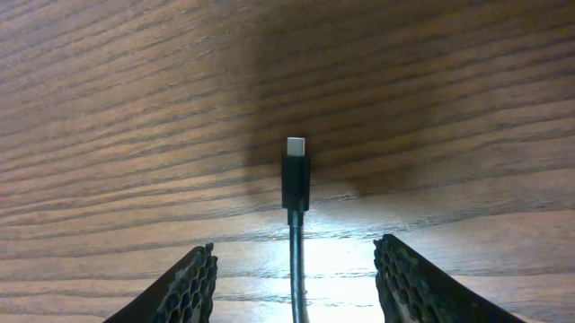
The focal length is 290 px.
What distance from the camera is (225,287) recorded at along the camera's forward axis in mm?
136

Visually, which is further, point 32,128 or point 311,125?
point 32,128

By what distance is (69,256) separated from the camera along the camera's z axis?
0.498ft

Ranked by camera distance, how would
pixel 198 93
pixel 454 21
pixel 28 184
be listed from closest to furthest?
pixel 454 21 < pixel 198 93 < pixel 28 184

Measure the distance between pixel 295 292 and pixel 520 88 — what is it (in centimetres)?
11.7

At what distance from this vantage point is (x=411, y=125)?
0.363 feet

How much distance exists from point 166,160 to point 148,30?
0.188ft

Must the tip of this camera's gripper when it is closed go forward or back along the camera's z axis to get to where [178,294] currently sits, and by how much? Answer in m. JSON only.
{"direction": "back", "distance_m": 0.029}

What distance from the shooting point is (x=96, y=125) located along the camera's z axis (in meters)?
0.14

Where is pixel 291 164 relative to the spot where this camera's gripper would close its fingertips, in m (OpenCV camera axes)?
(0.003, -0.033, 0.020)

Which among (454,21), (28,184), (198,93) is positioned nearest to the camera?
(454,21)

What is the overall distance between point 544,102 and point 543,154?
0.02 m

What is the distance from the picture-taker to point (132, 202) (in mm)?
140

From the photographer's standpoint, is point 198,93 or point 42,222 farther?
point 42,222

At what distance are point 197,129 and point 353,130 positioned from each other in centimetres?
6.7

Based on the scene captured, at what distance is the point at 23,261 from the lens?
158 mm

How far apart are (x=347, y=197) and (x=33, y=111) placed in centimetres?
15.7

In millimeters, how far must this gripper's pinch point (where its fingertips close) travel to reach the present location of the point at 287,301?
47

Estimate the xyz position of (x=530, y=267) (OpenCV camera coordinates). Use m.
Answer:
(0.093, 0.041, 0.110)

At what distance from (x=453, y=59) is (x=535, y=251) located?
78 mm

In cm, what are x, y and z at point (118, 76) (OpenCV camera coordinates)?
(-7.6, -3.8, 13.1)

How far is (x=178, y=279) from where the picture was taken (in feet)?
0.23

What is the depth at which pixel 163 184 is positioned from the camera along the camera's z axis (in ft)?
0.44

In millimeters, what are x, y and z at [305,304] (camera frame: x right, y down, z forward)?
(9, 65, 130)

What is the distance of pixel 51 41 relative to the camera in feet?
0.44

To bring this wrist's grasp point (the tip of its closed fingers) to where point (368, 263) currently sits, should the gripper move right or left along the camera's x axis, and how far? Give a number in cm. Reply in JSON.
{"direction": "right", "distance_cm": 3.5}
